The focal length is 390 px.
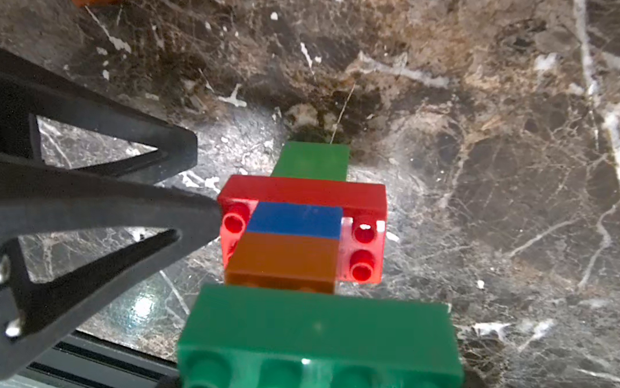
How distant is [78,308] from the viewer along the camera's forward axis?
0.13m

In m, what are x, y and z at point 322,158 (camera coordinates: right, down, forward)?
(0.006, -0.015, 0.175)

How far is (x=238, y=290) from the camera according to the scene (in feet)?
0.34

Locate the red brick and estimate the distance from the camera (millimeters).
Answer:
(301,190), 149 millimeters

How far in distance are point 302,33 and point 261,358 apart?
13.2 cm

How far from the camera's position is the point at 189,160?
0.579 ft

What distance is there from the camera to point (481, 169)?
0.19 meters

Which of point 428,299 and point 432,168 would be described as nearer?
point 432,168

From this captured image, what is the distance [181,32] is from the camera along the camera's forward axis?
0.18 m

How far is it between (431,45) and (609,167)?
102 mm

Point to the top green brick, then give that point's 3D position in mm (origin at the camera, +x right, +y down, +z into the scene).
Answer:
(319,345), at (2, 32, 90)

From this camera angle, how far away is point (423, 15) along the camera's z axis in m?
0.16

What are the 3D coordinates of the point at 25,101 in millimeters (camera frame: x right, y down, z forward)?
(-101, -31, 139)

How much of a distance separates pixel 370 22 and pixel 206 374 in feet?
0.46

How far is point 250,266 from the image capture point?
0.373 feet

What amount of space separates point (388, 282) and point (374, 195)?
0.09 metres

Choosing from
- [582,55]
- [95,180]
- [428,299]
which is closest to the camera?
[95,180]

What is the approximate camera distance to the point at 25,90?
137mm

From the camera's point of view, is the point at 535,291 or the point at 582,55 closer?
the point at 582,55
